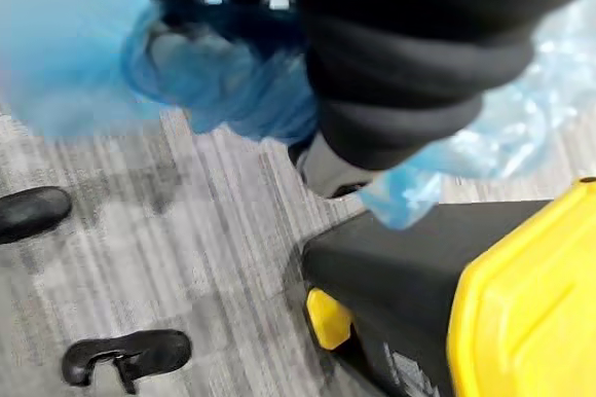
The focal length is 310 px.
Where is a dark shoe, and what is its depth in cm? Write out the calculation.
Position in the image: (24, 214)
Edges: (17, 192), (32, 236)
Size in pixels = √((32 − 17)² + (236 − 192)²) = 46 px
Physical size ≈ 7.2 cm
Depth = focal length × physical size ÷ size in pixels = 310 × 7.2 ÷ 46 = 48.5 cm
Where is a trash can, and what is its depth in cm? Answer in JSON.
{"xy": [474, 303], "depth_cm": 29.4}
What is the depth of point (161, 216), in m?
0.576
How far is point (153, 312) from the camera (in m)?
0.558
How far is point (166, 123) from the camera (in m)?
0.592
